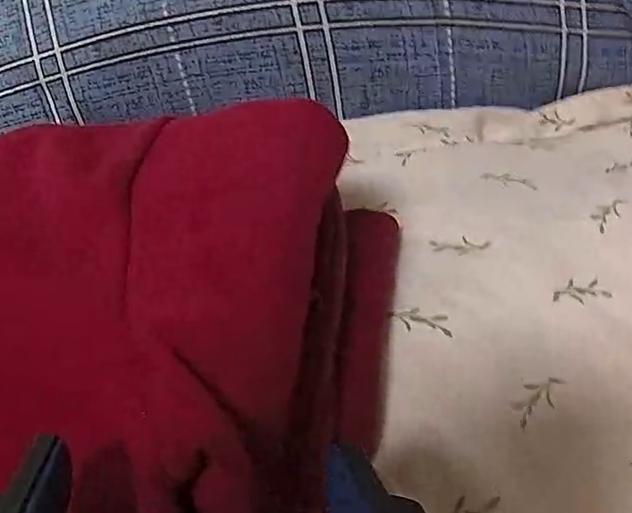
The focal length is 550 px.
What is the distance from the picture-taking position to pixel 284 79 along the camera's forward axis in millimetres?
301

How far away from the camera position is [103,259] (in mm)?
177

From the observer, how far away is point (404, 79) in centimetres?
30.3

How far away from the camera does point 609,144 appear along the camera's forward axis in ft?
0.869

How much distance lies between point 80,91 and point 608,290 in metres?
0.290

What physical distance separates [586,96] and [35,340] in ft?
1.050

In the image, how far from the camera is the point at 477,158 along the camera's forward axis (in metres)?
0.266

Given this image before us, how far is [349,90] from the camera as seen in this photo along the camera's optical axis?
0.306m

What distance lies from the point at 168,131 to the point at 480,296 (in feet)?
0.450

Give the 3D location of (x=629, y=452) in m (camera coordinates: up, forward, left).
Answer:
(-0.057, 0.146, -0.103)

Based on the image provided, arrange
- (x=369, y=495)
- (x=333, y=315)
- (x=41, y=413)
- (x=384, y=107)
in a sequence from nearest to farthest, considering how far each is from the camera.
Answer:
(x=369, y=495), (x=41, y=413), (x=333, y=315), (x=384, y=107)

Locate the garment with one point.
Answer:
[127,317]

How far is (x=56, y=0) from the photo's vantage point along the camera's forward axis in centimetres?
27.0

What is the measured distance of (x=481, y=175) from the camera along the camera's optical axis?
0.254m

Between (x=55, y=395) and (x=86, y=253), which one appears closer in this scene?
(x=55, y=395)

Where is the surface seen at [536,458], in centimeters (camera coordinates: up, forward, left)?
(-5.8, 15.1, -7.0)

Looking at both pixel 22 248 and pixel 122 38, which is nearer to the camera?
pixel 22 248

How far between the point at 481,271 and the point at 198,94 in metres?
0.188
